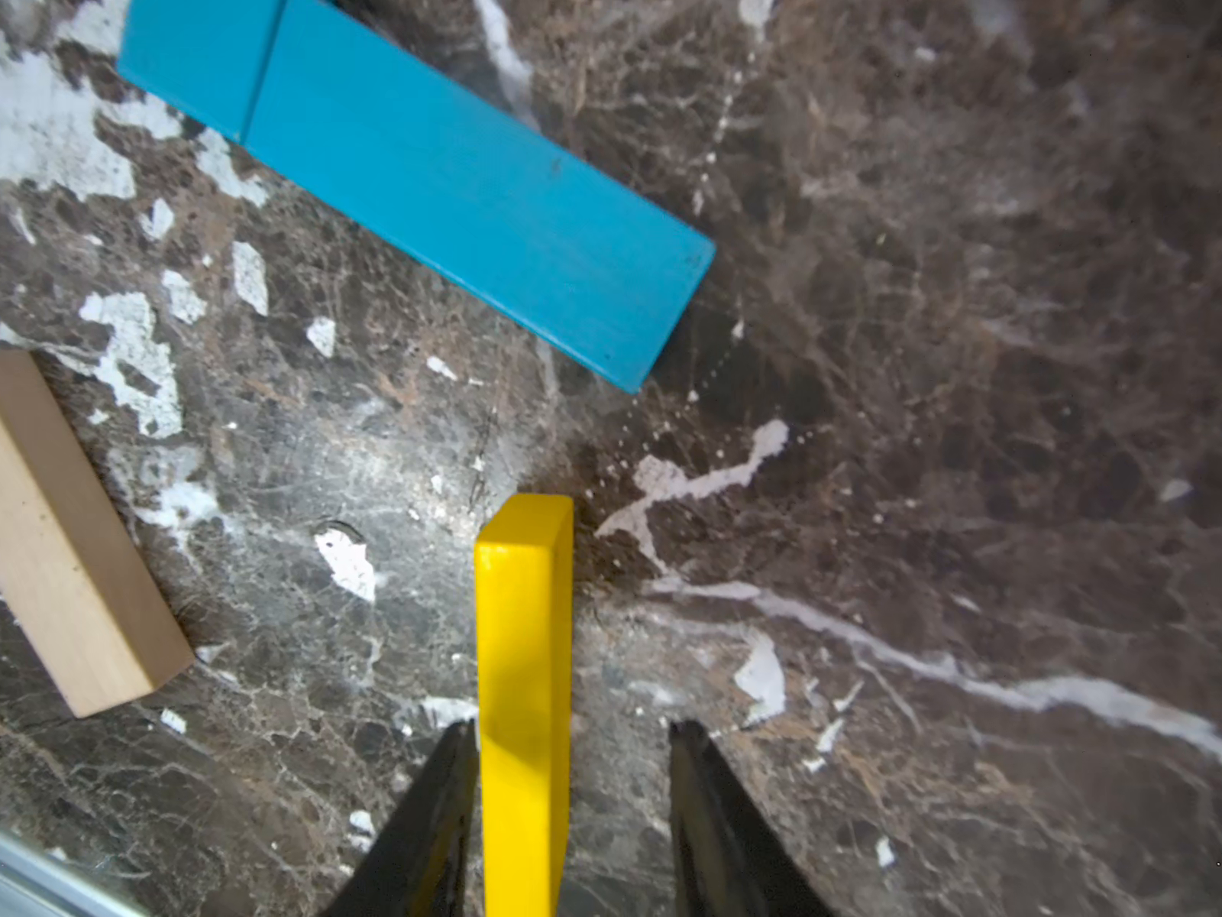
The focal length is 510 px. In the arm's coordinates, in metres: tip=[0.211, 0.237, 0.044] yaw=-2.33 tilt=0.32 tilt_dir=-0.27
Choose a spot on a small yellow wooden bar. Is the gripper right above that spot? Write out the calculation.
Small yellow wooden bar: pixel (524, 634)
Where the gripper would land: (594, 648)
Error right in the picture ≈ -0.010 m
Error up in the picture ≈ 0.019 m
Picture right, in the arm's axes = (cos(yaw), sin(yaw)) = (cos(-2.33), sin(-2.33)) = (-0.688, -0.725)
Picture up, in the arm's axes = (-sin(yaw), cos(yaw)) = (0.725, -0.688)
Move = error right × picture right + error up × picture up = -0.010 × (-0.688, -0.725) + 0.019 × (0.725, -0.688) = (0.021, -0.006) m
Target = tip + move = (0.211, 0.237) + (0.021, -0.006) = (0.232, 0.231) m
Length of the move = √(0.021² + (-0.006)²) = 0.022 m
Lined up (within 0.02 m)? 0.022 ≥ 0.02, so no
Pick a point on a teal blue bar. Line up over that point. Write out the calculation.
Teal blue bar: pixel (476, 207)
Where the gripper would land: (594, 648)
Error right in the picture ≈ -0.022 m
Error up in the picture ≈ 0.093 m
Picture right, in the arm's axes = (cos(yaw), sin(yaw)) = (cos(-2.33), sin(-2.33)) = (-0.688, -0.725)
Picture up, in the arm's axes = (-sin(yaw), cos(yaw)) = (0.725, -0.688)
Move = error right × picture right + error up × picture up = -0.022 × (-0.688, -0.725) + 0.093 × (0.725, -0.688) = (0.083, -0.048) m
Target = tip + move = (0.211, 0.237) + (0.083, -0.048) = (0.294, 0.189) m
Length of the move = √(0.083² + (-0.048)²) = 0.096 m
Lined up before the move (within 0.02 m)? 0.096 ≥ 0.02, so no
